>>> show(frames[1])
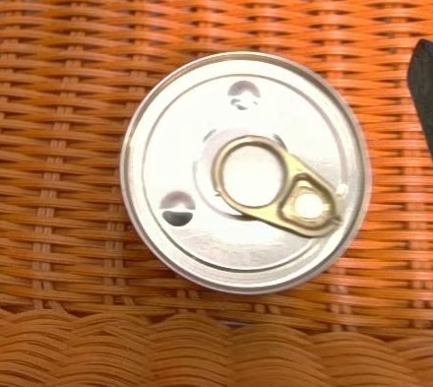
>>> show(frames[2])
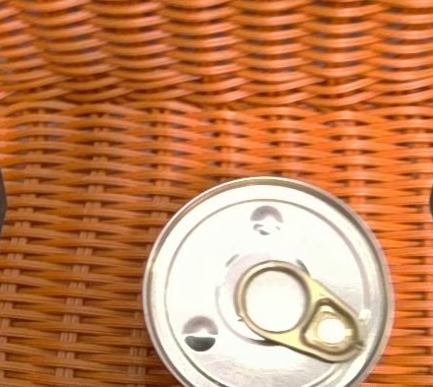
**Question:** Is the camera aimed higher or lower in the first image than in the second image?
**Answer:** Lower.

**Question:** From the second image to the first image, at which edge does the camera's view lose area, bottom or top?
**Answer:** Top.

